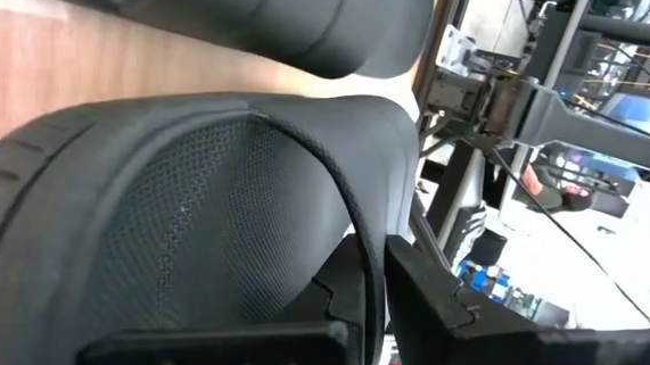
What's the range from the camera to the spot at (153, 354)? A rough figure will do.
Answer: Maybe 4 cm.
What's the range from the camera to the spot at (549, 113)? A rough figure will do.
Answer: Maybe 42 cm.
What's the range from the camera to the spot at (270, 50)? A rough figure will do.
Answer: Maybe 11 cm.
